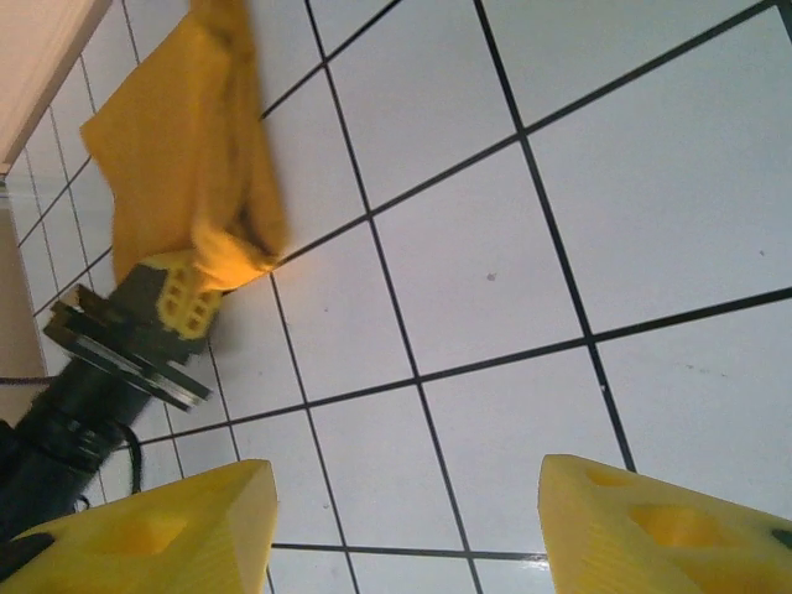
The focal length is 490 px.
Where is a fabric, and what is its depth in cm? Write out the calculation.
Pixel: (177, 142)
Opposite edges: (160, 46), (203, 288)
Apparent span = √((203 - 160)² + (288 - 46)²) = 246 px
Real span ≈ 18.0 cm
Depth = focal length · real span / apparent span = 490 · 18.0 / 246 = 35.9 cm
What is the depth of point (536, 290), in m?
0.231
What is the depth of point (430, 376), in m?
0.273
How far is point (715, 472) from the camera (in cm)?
19.4
